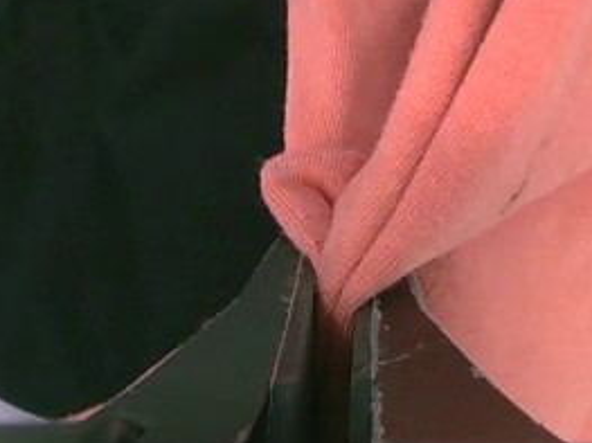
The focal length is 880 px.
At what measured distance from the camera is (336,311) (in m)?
0.107

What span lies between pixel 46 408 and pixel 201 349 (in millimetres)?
259

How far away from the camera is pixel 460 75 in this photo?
0.109 metres

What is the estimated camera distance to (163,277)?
339 millimetres

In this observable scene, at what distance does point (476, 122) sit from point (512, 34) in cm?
1.2

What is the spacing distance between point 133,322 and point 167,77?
9.4cm

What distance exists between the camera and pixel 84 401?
1.095 feet

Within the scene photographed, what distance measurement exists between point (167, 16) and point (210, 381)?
0.279 meters

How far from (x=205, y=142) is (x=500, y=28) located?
0.245m

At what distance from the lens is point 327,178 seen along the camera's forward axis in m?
0.128

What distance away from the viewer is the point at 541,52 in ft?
0.345

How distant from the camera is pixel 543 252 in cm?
15.9

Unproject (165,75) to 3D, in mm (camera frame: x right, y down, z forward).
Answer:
(-51, -58, 350)

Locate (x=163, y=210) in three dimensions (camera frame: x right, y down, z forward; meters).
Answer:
(-0.050, -0.005, 0.344)

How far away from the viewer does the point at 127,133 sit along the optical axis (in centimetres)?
35.4

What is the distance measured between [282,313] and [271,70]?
0.243 meters

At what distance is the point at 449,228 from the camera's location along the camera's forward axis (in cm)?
11.2

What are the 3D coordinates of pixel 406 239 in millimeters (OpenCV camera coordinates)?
(14, 2, 109)
